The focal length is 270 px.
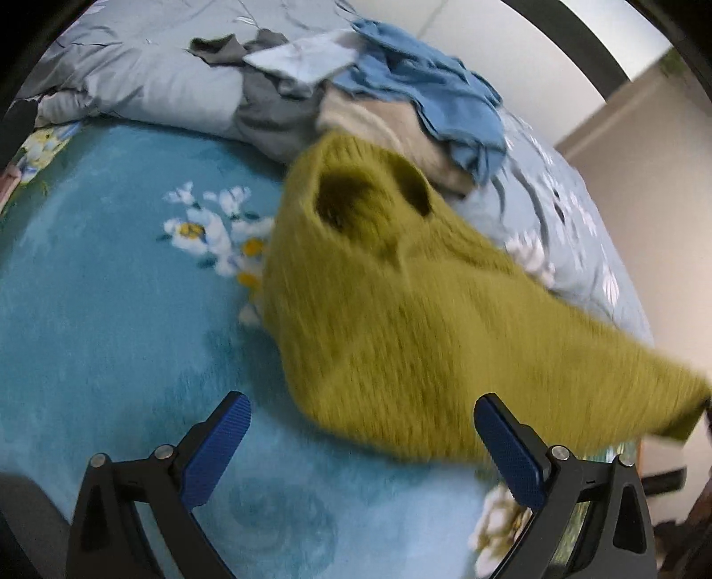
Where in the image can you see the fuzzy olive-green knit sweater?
[401, 321]

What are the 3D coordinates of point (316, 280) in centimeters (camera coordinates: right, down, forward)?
(-2.0, -1.4, 12.6)

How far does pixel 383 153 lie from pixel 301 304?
0.127 meters

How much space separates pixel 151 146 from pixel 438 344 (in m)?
0.361

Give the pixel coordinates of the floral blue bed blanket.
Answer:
(103, 312)

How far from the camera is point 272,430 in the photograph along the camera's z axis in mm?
175

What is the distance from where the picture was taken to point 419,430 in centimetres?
14.9

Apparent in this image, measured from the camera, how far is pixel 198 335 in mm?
178

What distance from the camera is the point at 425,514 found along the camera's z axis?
189mm

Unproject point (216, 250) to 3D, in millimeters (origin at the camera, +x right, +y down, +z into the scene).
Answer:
(-120, -50, 205)

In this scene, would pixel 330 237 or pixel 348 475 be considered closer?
pixel 330 237

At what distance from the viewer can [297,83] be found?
0.227m

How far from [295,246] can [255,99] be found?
23.3 centimetres

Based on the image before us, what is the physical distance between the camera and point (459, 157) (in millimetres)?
237

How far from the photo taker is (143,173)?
0.196m

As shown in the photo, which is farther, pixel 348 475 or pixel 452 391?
pixel 348 475

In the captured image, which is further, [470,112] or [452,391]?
[470,112]

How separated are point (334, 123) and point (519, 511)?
0.463 meters

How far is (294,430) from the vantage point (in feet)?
0.595
